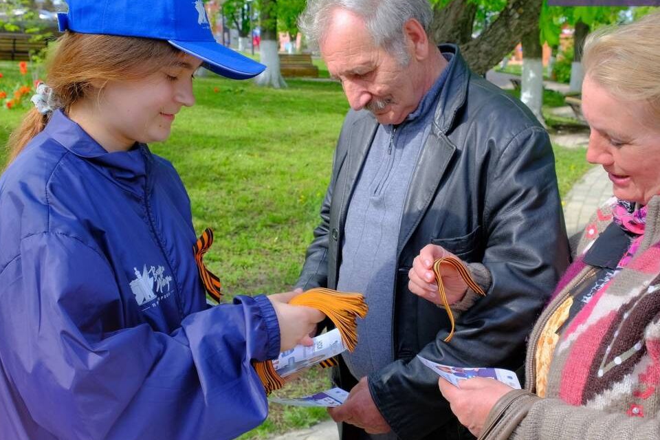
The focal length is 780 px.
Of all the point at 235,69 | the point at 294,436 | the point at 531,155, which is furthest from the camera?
the point at 294,436

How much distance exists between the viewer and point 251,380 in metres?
1.69

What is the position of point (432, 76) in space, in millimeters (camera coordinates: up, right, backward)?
(472, 336, -2569)

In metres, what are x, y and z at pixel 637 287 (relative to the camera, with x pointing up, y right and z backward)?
(-0.14, 0.63, -1.59)

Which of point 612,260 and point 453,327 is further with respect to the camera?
point 453,327

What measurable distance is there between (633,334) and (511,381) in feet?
1.70

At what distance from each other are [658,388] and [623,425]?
0.10m

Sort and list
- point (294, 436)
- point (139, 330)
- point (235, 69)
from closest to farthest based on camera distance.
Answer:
point (139, 330) < point (235, 69) < point (294, 436)

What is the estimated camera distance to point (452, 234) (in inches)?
94.1

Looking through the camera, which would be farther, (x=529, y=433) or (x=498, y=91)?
(x=498, y=91)

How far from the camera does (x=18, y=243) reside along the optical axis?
1555 mm

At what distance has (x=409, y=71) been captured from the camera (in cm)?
247

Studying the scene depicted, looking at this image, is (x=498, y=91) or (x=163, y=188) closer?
(x=163, y=188)

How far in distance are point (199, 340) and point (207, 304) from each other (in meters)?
0.41

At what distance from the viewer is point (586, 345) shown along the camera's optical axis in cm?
168

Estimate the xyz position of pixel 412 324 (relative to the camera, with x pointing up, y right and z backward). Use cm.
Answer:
(-33, 26, -247)

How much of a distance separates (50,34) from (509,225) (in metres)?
1.44

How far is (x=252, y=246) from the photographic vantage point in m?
6.77

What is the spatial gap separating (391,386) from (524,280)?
0.51 m

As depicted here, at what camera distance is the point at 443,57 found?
8.78ft

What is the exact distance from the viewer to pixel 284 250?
6.71m

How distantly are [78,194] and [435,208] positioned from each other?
1122 mm

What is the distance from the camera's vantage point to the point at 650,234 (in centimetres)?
166
